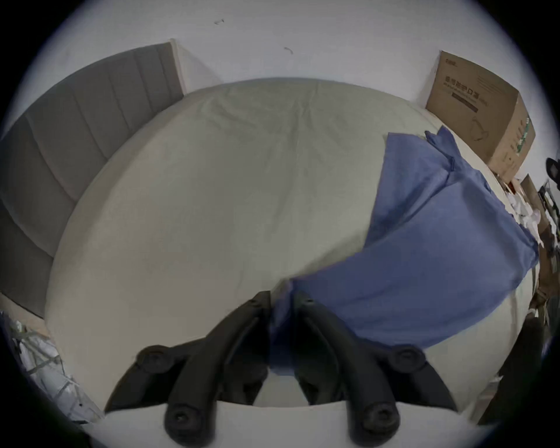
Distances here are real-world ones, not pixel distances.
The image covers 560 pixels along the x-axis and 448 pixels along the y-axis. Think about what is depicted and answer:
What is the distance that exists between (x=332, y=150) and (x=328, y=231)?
0.130m

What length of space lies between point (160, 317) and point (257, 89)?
0.642 metres

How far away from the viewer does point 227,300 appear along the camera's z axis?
0.107 meters

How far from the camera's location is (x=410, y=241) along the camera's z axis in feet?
0.486

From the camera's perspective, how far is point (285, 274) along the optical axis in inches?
4.62

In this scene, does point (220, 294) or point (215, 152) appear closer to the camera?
point (220, 294)

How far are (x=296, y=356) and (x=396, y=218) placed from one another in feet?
0.570

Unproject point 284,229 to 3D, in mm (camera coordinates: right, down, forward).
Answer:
(4, 4, 138)

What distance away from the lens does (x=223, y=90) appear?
508 millimetres

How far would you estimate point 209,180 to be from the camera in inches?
6.98

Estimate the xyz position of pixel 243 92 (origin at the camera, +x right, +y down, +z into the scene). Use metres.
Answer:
(-0.126, -0.456, 0.443)

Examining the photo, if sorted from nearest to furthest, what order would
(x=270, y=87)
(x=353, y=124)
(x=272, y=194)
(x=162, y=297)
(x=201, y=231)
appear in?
1. (x=162, y=297)
2. (x=201, y=231)
3. (x=272, y=194)
4. (x=353, y=124)
5. (x=270, y=87)

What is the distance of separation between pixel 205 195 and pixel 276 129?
0.167 meters

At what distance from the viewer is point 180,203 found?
159 millimetres

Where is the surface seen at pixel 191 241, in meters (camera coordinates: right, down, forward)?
(-0.078, 0.015, 0.133)

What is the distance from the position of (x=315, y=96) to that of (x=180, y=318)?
54.5 cm

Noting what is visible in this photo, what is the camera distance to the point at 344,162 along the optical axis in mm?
190

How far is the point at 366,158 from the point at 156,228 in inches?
10.59

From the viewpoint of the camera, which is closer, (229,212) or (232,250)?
(232,250)

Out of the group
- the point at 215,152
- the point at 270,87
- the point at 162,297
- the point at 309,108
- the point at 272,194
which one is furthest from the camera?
the point at 270,87

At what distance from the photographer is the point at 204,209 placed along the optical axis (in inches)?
6.03

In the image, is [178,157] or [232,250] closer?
[232,250]

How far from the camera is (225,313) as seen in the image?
0.333 ft
